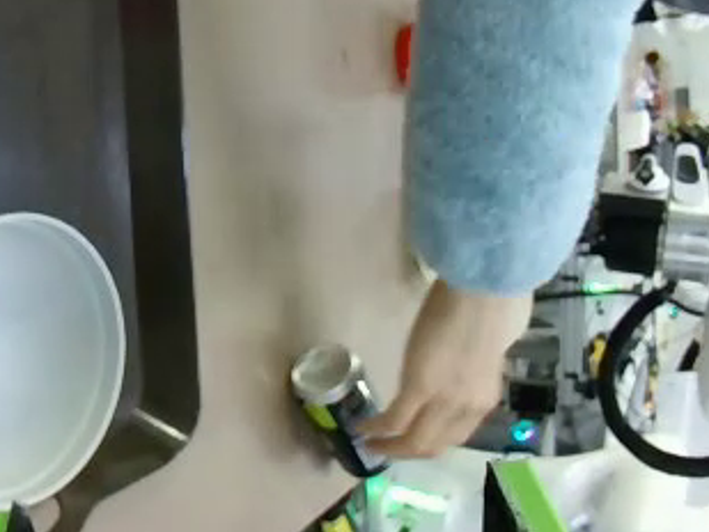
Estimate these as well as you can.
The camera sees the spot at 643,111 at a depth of 98.5 inches.
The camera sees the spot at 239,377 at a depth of 20.8 inches.
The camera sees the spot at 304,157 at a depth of 23.2 inches.
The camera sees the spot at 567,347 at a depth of 103.3 inches.
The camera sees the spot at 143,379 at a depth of 17.3 inches.
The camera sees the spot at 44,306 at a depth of 13.2 inches.
